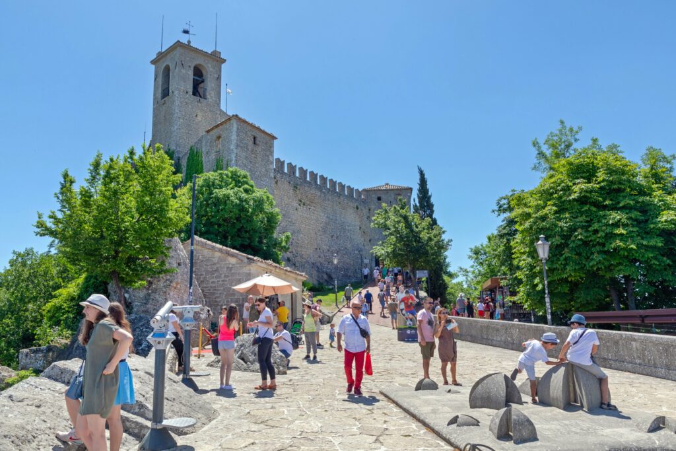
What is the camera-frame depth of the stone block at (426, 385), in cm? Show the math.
Opposite edges: (415, 386), (438, 385)
Real size across the line of sight ≈ 36.6 cm
Apparent size = √((438 - 415)² + (386 - 385)²) = 23 px
Focal length ≈ 450 px
Depth = focal length × real size / apparent size = 450 × 36.6 / 23 = 716.1 cm
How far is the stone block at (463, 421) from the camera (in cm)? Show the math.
Opposite edges: (447, 423), (479, 421)
Real size across the line of sight ≈ 35.1 cm
Apparent size = √((479 - 447)² + (423 - 421)²) = 32 px
Depth = focal length × real size / apparent size = 450 × 35.1 / 32 = 493.6 cm
